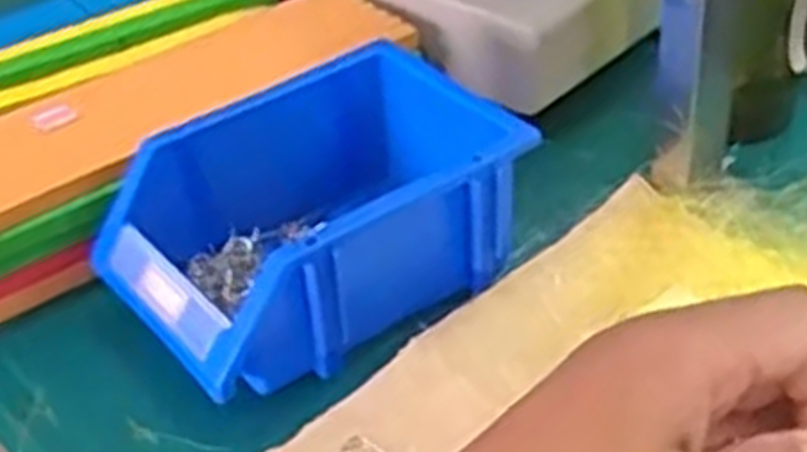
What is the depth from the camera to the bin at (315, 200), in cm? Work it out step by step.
Edge pixels: (124, 306), (535, 130)
True size across the view ≈ 21.6 cm
Apparent size = √((535 - 124)² + (306 - 130)²) = 447 px
Focal length ≈ 1240 px
Distance = focal length · true size / apparent size = 1240 · 21.6 / 447 = 59.9 cm
